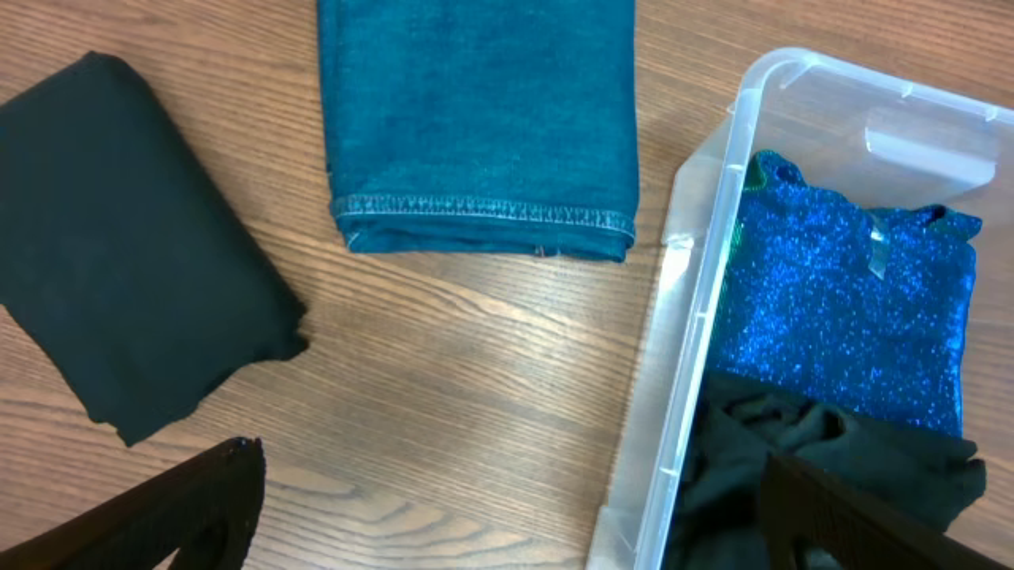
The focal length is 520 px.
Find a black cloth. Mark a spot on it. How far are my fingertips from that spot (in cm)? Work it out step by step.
Where the fingertips would meet: pixel (504, 468), depth ≈ 9.5 cm
Black cloth: pixel (146, 293), depth ≈ 32.8 cm
Forward = object depth - fingertip depth = 32.8 - 9.5 = 23.3 cm
Right of the fingertips ≈ -23.3 cm
Down from the fingertips ≈ -2.9 cm
Total distance = √(forward² + right² + down²) = √(23.3² + (-23.3)² + (-2.9)²) = 33.1 cm
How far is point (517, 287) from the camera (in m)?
0.390
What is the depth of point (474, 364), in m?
0.384
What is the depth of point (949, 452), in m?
0.345
